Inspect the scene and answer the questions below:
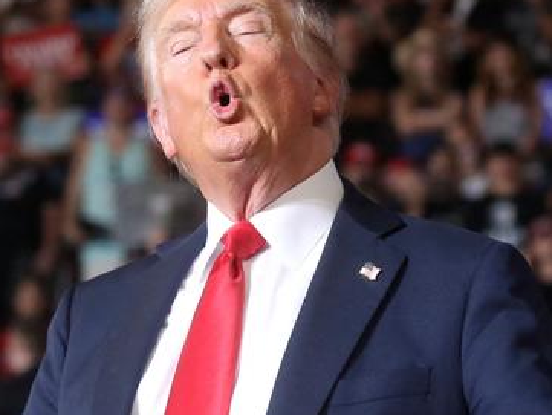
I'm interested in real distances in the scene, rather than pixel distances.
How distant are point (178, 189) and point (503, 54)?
275 cm

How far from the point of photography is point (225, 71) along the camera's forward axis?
4526 millimetres

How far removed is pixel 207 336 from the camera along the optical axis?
450 centimetres

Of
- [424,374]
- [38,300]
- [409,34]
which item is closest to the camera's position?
[424,374]

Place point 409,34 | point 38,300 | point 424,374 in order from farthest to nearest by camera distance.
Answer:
point 409,34
point 38,300
point 424,374

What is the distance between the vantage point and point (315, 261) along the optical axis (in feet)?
15.1

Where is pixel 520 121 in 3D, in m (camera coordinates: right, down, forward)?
(1.18, -0.41, 17.22)

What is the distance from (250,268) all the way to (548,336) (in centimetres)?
53

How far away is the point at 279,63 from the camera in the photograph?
4584 mm

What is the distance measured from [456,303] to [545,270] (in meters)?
10.2

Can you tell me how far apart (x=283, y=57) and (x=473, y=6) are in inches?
583

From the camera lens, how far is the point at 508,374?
4.08m

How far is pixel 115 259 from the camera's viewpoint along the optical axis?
52.8ft

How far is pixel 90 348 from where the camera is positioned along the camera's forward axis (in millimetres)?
4724

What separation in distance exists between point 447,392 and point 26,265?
12.4 meters

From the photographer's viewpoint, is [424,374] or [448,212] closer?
[424,374]

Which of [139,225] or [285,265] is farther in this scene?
[139,225]

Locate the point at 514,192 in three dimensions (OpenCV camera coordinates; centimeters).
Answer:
(102, -7, 1525)

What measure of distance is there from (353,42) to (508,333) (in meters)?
14.2

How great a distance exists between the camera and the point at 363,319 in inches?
170

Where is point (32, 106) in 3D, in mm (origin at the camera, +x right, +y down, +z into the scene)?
(-1259, -523, 18477)

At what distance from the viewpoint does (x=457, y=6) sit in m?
19.6

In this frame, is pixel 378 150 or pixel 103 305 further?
pixel 378 150
